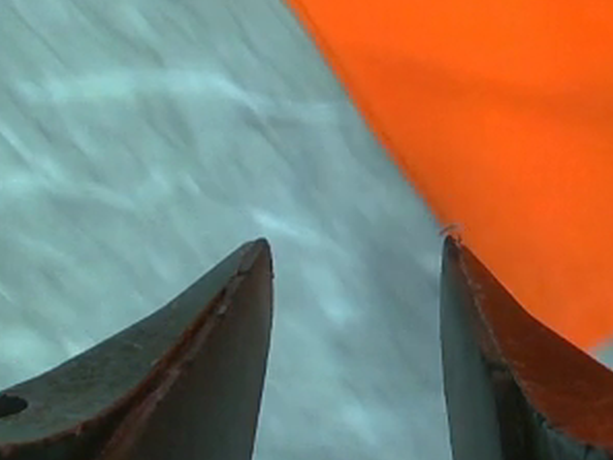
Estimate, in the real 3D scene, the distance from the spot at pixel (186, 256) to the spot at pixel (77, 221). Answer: 2.7 cm
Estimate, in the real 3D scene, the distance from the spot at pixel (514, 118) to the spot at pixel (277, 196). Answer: 6.1 cm
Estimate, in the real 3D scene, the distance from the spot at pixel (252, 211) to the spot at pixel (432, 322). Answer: 5.8 cm
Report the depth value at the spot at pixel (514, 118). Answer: 19.0 cm
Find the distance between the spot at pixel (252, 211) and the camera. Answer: 20.2 cm
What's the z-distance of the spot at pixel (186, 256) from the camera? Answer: 20.8 cm
